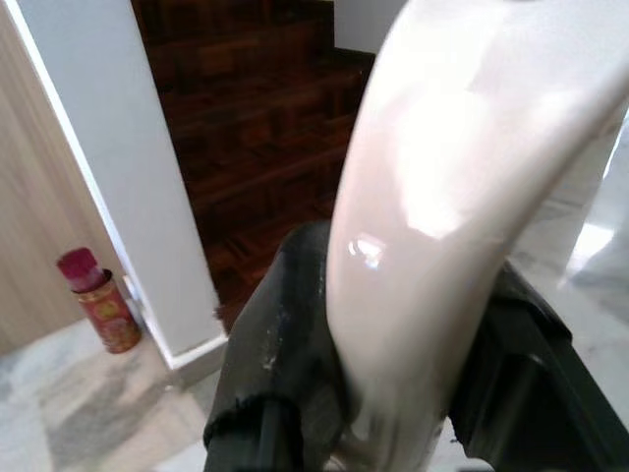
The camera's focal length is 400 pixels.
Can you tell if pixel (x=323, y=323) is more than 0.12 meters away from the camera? No.
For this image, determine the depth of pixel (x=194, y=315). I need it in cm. Approx. 89.1 centimeters.
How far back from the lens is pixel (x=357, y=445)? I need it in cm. Approx. 6.5 centimeters.
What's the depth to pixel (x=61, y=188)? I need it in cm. Approx. 100.1 centimeters.
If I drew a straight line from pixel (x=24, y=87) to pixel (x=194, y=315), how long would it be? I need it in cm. Approx. 62.5 centimeters.
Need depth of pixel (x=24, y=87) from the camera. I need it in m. Approx. 0.872 meters.
